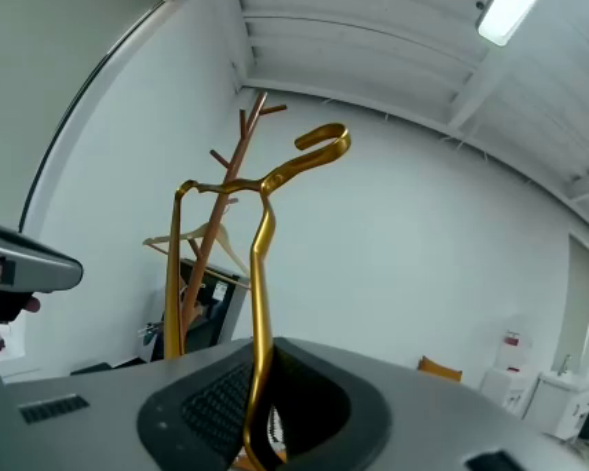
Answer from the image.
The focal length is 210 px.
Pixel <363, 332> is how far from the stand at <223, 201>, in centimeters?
around 132.3 centimeters

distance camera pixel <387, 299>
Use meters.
around 1.408 meters

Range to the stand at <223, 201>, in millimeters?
around 570 millimeters

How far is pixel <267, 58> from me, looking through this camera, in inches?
around 62.1 inches

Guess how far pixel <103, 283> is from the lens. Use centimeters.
around 88.1 centimeters

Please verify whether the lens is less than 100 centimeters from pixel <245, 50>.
no

